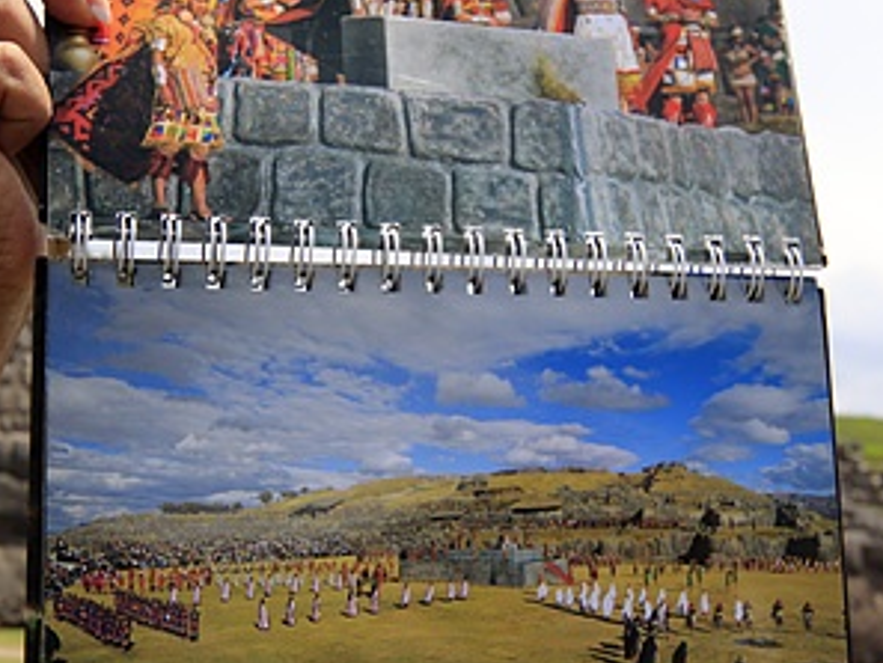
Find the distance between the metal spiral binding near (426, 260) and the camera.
588 millimeters
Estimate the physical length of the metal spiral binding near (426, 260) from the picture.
200 millimeters
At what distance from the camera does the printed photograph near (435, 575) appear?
580 millimeters
